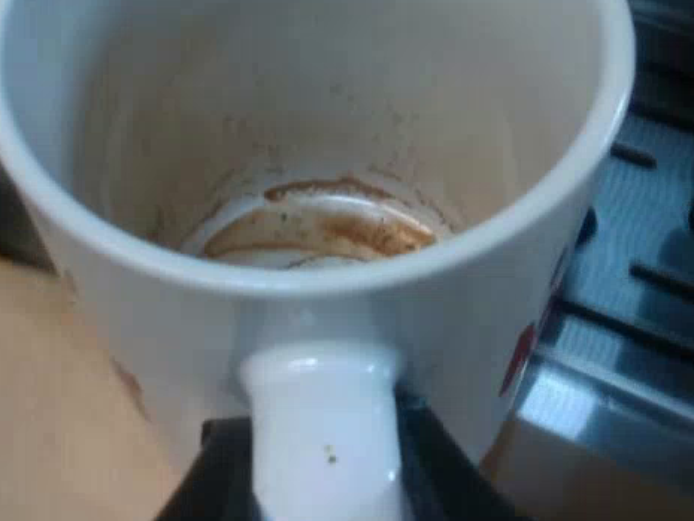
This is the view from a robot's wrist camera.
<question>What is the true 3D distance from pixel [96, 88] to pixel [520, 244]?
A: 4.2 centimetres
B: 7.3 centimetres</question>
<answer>B</answer>
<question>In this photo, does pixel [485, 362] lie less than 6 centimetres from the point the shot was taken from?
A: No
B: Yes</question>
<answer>A</answer>
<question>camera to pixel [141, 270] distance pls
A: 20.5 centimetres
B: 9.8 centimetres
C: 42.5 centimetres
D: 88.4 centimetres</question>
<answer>B</answer>
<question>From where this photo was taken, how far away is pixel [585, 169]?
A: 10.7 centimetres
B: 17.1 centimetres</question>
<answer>A</answer>
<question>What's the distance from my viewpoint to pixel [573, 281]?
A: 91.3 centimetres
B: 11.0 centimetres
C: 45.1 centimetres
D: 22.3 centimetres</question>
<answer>D</answer>
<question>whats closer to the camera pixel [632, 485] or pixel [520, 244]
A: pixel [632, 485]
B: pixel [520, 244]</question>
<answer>B</answer>
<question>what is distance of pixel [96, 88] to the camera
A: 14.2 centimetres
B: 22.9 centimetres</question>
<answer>A</answer>
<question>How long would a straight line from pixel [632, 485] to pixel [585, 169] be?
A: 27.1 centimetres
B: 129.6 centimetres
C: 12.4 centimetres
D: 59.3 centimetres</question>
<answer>C</answer>
